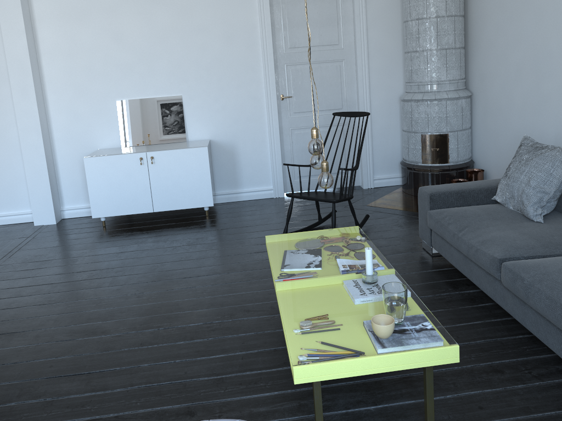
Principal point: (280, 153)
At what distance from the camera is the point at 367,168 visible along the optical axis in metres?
5.56

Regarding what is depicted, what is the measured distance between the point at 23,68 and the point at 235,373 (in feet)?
13.0

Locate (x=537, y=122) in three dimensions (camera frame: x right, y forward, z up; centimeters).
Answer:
(212, 399, 25)

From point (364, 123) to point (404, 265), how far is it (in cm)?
235

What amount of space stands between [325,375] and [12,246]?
385cm

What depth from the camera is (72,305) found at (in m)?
3.19

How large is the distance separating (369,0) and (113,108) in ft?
9.87

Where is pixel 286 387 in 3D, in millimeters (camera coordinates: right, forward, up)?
(26, 2194, -1065)

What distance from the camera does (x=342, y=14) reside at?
5.33 m

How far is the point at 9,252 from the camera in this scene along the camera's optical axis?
4.32m

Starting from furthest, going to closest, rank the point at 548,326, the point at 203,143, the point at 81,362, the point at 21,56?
the point at 203,143 > the point at 21,56 > the point at 81,362 > the point at 548,326

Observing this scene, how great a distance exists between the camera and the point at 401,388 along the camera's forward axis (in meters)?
2.12

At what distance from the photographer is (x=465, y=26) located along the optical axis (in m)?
5.05

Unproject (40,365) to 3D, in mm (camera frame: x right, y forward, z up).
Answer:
(-1255, 2521, -1109)

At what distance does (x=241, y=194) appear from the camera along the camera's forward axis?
18.0ft

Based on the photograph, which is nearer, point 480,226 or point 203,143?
point 480,226

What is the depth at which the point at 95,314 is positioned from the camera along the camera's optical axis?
3.03 metres

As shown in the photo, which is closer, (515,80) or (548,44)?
(548,44)

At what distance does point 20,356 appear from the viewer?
8.61 feet

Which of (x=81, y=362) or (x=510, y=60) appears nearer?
(x=81, y=362)

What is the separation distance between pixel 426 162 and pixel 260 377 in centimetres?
330

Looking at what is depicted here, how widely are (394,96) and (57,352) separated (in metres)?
4.17

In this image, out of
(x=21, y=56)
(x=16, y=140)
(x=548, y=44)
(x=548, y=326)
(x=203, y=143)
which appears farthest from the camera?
(x=203, y=143)
